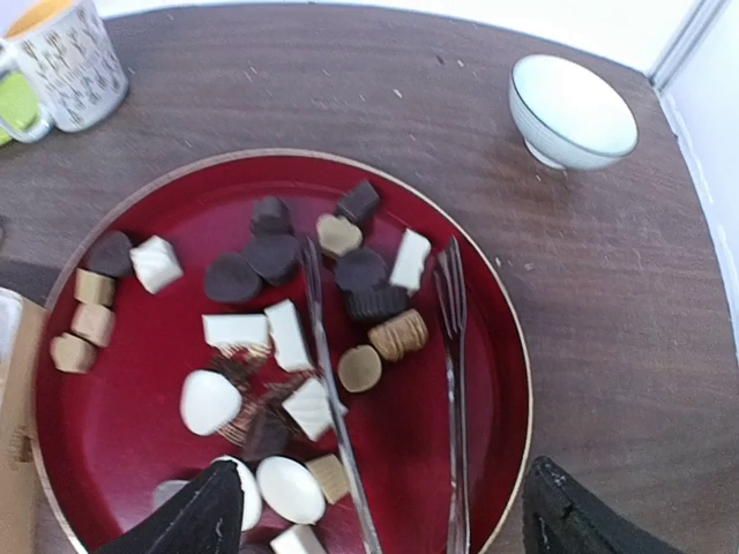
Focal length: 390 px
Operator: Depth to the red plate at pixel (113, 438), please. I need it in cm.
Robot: 18.8 cm
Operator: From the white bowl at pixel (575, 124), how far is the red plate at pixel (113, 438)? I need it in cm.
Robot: 42.2 cm
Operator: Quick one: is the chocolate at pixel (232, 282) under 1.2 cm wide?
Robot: Nope
